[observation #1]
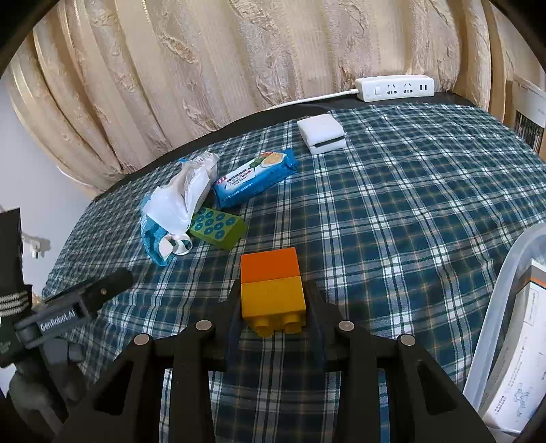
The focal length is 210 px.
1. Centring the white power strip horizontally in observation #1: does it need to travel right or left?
left
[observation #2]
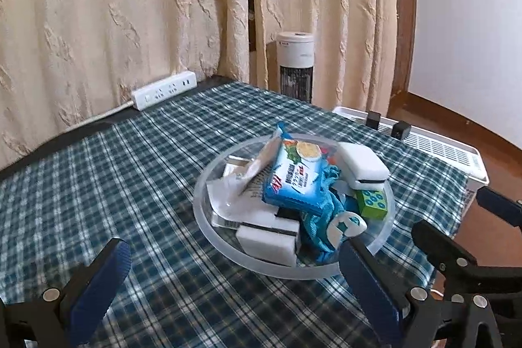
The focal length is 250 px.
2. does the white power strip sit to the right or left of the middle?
left
